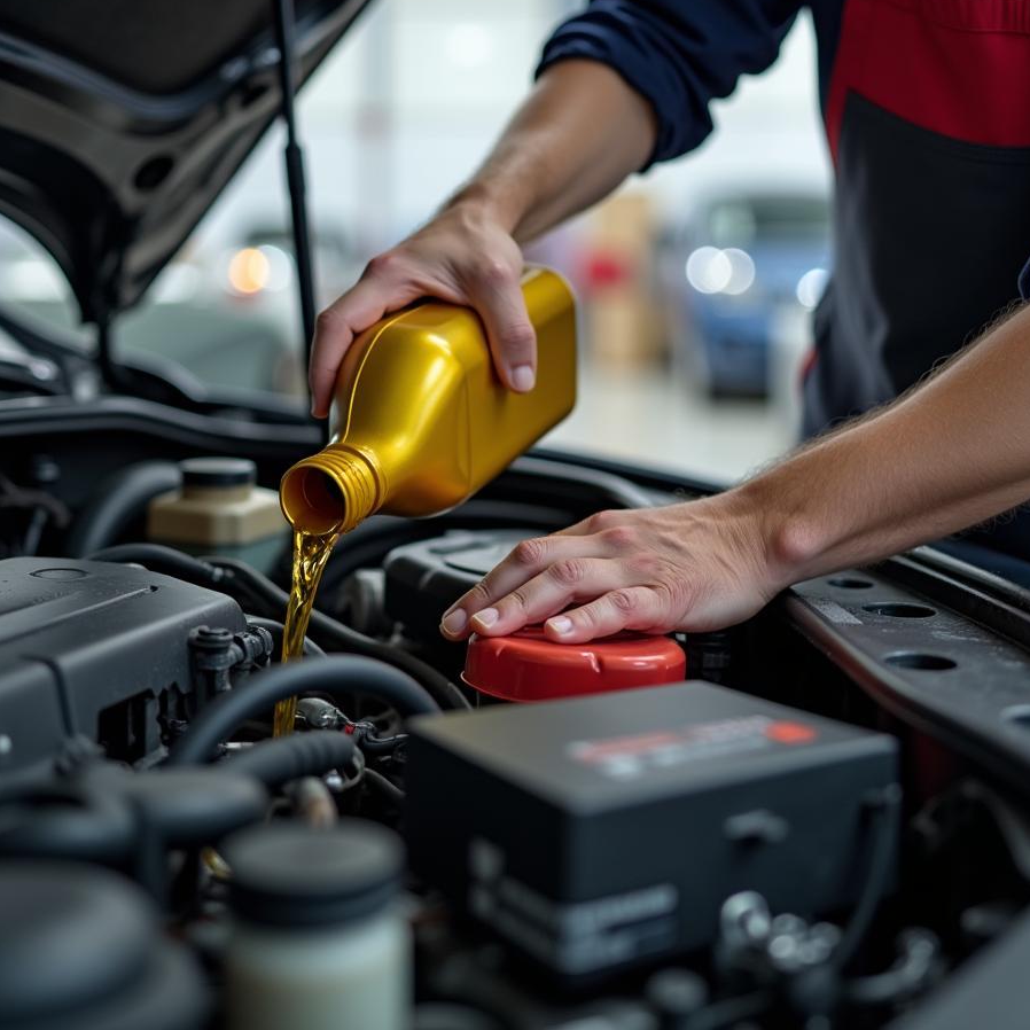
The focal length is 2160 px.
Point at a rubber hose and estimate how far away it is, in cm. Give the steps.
Position in the image: (289, 686)
Edge pixels: (177, 742), (410, 677)
Size in the image = √((410 − 177)² + (742 − 677)²) = 242 px
Physical size ≈ 10.8 cm
Distance = focal length × physical size / size in the image = 2160 × 10.8 / 242 = 96.4 cm
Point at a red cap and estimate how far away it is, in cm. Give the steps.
Position in the image: (570, 664)
Edge pixels: (467, 669), (685, 661)
Size in the image = √((685 − 467)² + (669 − 661)²) = 218 px
Physical size ≈ 11.1 cm
Distance = focal length × physical size / size in the image = 2160 × 11.1 / 218 = 110.0 cm
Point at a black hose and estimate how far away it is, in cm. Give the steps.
Position in the image: (276, 605)
Edge pixels: (103, 548), (467, 700)
Size in the image = √((467 − 103)² + (700 − 548)²) = 394 px
Physical size ≈ 23.2 cm
Distance = focal length × physical size / size in the image = 2160 × 23.2 / 394 = 127.2 cm
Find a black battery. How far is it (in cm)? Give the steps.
Position in the image: (641, 817)
Edge pixels: (406, 830), (892, 795)
Size in the image = √((892 − 406)² + (830 − 795)²) = 487 px
Physical size ≈ 19.8 cm
Distance = focal length × physical size / size in the image = 2160 × 19.8 / 487 = 87.8 cm
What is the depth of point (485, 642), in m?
1.117
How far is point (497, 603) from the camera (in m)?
1.138
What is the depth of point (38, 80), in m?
1.459
